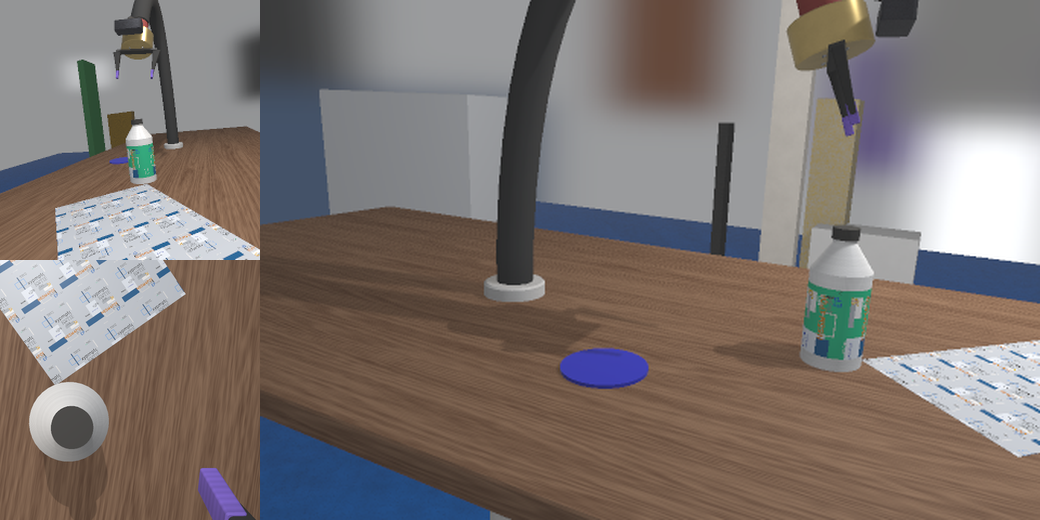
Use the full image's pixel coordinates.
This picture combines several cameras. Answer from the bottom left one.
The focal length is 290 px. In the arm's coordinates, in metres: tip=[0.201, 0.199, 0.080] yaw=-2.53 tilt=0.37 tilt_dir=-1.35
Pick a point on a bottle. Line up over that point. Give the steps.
Bottle: pixel (68, 421)
Where the gripper would land: (66, 437)
Offset right in the picture ≈ 0.002 m
Offset up in the picture ≈ 0.010 m
Picture right, in the arm's axes = (cos(yaw), sin(yaw)) = (cos(-2.53), sin(-2.53)) = (-0.819, -0.574)
Picture up, in the arm's axes = (-sin(yaw), cos(yaw)) = (0.574, -0.819)
Move = offset right × picture right + offset up × picture up = 0.002 × (-0.819, -0.574) + 0.010 × (0.574, -0.819) = (0.004, -0.009) m
New position = tip + move = (0.201, 0.199) + (0.004, -0.009) = (0.205, 0.190) m
Distance to move = √(0.004² + (-0.009)²) = 0.010 m
Lined up before moving (within 0.02 m)? 0.010 < 0.02, so yes
